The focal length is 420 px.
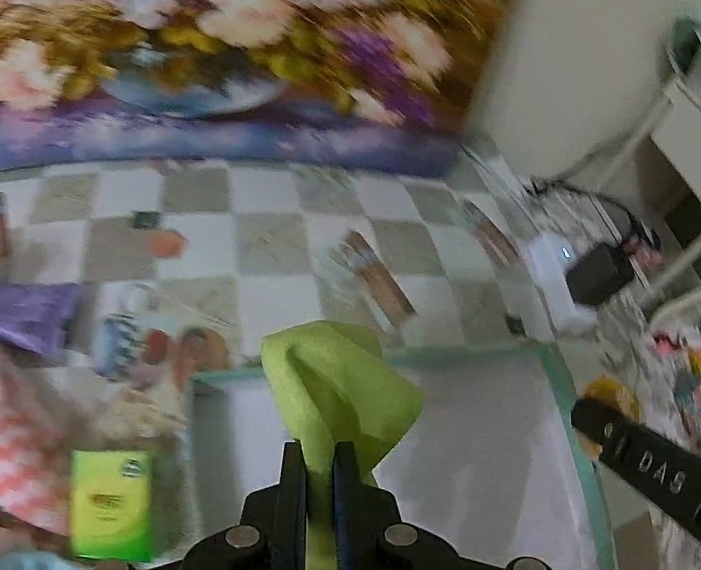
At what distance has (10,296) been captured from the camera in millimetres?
229

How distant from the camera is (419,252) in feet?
1.278

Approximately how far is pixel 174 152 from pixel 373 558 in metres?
0.394

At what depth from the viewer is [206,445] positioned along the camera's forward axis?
23.1 centimetres

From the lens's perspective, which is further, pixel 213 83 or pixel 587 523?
pixel 213 83

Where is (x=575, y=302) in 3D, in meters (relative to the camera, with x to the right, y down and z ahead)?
(0.236, 0.010, 0.395)

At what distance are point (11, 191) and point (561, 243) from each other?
1.918 feet

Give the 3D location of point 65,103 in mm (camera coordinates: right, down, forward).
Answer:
(-252, -179, 294)

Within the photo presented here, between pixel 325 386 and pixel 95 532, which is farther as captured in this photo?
pixel 95 532

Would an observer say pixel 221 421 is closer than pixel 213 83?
Yes

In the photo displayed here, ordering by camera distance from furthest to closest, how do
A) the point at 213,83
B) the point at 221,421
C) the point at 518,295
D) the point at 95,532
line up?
the point at 518,295
the point at 213,83
the point at 221,421
the point at 95,532

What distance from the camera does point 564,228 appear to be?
0.537m

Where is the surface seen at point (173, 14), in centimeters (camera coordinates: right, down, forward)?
(-14.0, -23.8, 28.1)

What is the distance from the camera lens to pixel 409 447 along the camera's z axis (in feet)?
0.900

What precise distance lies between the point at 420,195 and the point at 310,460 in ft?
1.248

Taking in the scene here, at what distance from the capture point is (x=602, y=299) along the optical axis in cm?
38.5

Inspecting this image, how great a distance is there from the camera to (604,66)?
18.54 inches

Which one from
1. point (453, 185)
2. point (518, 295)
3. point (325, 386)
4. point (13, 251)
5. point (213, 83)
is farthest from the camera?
point (453, 185)

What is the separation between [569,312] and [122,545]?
0.430 m

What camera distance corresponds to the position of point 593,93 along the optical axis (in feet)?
1.661

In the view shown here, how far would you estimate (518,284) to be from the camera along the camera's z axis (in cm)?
41.8

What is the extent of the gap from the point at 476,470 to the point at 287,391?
0.223 meters
